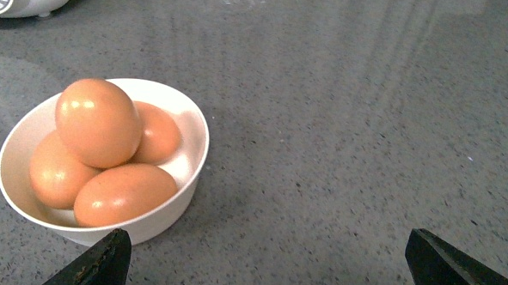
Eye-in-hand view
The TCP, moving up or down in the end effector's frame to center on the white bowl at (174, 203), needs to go 38 millimetres down.
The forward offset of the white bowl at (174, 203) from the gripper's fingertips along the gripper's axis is 69 millimetres.
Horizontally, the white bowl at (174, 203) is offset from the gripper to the left.
